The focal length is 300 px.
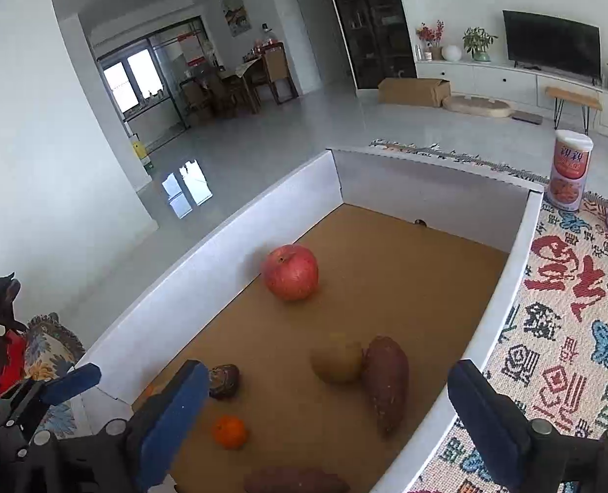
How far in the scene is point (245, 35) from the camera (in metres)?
3.85

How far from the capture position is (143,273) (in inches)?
65.71

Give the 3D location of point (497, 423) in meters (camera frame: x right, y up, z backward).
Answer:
(0.054, -0.049, -0.061)

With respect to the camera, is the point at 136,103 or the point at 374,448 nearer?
the point at 374,448

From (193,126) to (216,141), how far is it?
1.86m

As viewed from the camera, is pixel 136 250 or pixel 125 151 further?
pixel 125 151

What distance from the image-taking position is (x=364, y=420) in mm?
228

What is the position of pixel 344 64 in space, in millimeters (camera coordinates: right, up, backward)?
(541, 2710, -3866)

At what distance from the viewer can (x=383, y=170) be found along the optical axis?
0.40m

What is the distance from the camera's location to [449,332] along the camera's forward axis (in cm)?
26.6

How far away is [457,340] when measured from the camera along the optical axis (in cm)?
25.6

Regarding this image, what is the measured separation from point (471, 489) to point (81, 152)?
2.05m

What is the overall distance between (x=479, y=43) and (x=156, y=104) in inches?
192.42

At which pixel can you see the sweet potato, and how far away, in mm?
(386, 382), 218 mm

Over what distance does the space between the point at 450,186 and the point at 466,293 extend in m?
0.13

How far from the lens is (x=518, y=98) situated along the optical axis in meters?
1.89

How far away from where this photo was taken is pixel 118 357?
285mm

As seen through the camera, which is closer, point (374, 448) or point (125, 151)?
point (374, 448)
